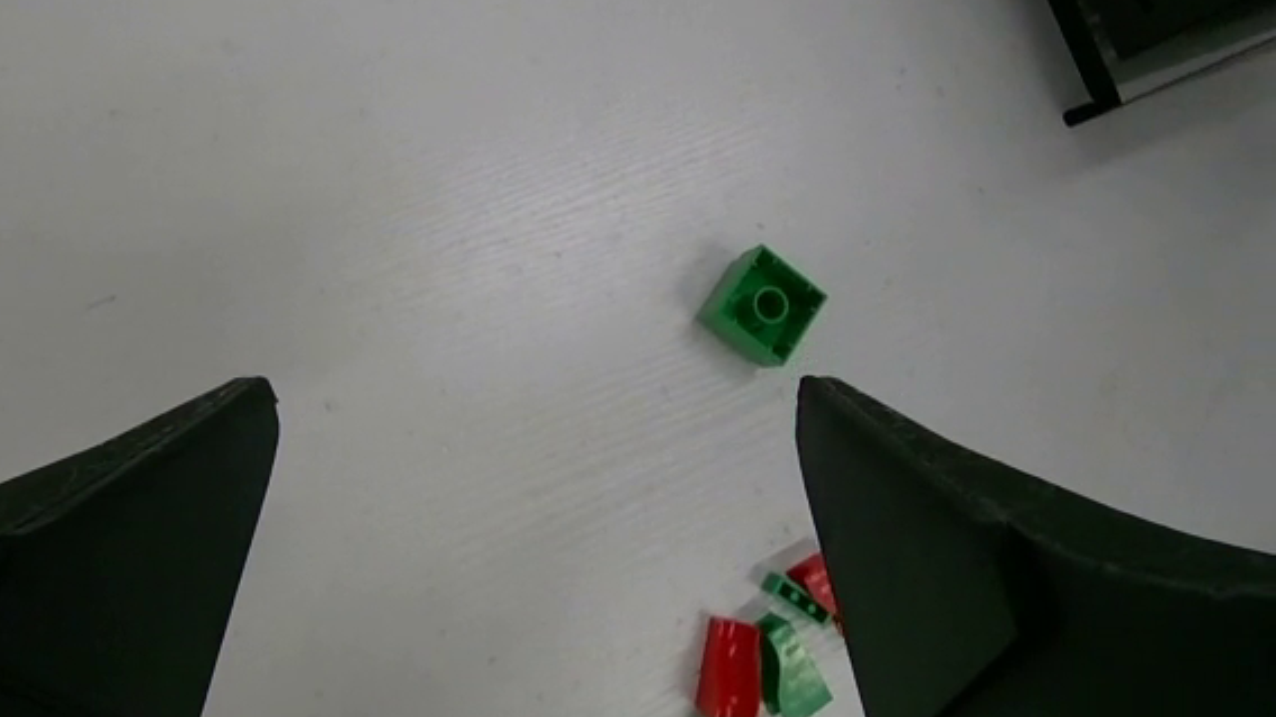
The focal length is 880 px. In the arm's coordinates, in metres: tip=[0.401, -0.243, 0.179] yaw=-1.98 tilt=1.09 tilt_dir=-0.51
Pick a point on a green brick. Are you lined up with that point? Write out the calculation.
Green brick: pixel (764, 304)
Where the gripper would land if it went straight down: (454, 433)
Offset right in the image ≈ 0.111 m
Offset up in the image ≈ 0.046 m
Image right, in the arm's axes = (cos(yaw), sin(yaw)) = (cos(-1.98), sin(-1.98)) = (-0.398, -0.917)
Image up, in the arm's axes = (-sin(yaw), cos(yaw)) = (0.917, -0.398)
Move = offset right × image right + offset up × image up = 0.111 × (-0.398, -0.917) + 0.046 × (0.917, -0.398) = (-0.002, -0.120) m
New position = tip + move = (0.401, -0.243) + (-0.002, -0.120) = (0.399, -0.363) m
Length of the move = √((-0.002)² + (-0.120)²) = 0.120 m
Lined up (within 0.02 m)? 0.120 ≥ 0.02, so no
